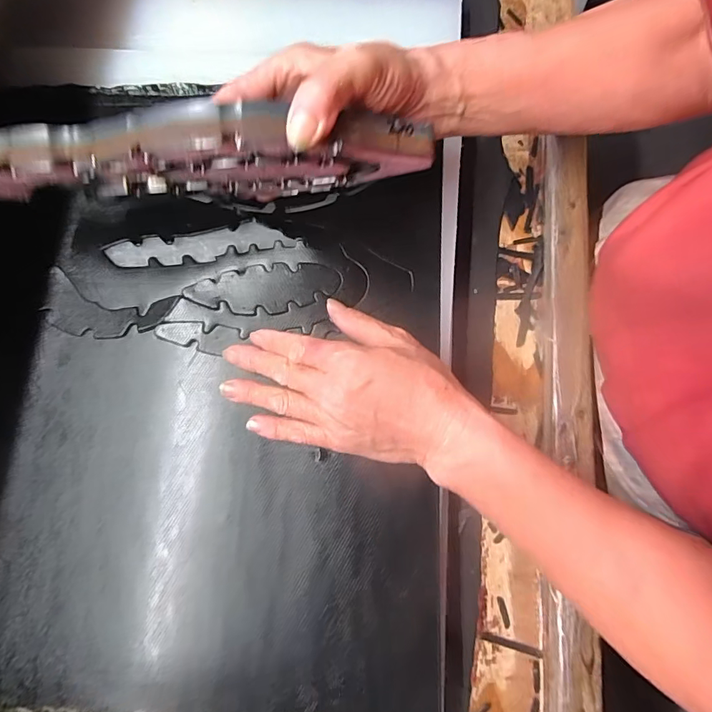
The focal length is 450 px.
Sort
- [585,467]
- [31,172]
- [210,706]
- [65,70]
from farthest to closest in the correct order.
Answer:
[65,70] → [585,467] → [210,706] → [31,172]

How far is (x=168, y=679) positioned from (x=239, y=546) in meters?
0.10

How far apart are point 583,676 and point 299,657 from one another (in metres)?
0.20

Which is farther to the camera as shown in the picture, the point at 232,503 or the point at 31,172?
the point at 232,503

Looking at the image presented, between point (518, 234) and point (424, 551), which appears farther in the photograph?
point (518, 234)

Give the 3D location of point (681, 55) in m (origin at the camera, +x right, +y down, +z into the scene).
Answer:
(0.216, -0.201, 0.292)

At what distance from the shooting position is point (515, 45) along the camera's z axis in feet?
0.94

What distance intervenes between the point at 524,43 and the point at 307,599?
40.3 centimetres

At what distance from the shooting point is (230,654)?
0.31 m

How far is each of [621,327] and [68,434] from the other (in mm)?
411

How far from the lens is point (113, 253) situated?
0.37 metres

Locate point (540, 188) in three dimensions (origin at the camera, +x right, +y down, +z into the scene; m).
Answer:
(0.175, -0.160, 0.421)

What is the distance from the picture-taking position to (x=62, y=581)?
0.32 m

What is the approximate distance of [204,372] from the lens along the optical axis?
1.131 feet

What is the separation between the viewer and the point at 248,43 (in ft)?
1.36

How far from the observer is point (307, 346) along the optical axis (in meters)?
0.31

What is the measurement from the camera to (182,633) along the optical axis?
314 millimetres

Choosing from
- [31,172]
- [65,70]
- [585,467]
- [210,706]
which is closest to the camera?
[31,172]

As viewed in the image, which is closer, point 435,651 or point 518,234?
point 435,651

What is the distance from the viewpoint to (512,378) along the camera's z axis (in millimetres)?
388

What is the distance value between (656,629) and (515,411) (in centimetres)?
17.0

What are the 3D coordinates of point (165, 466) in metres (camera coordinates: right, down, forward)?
(-0.142, 0.081, 0.334)

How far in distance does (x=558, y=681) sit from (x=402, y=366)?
0.26 metres
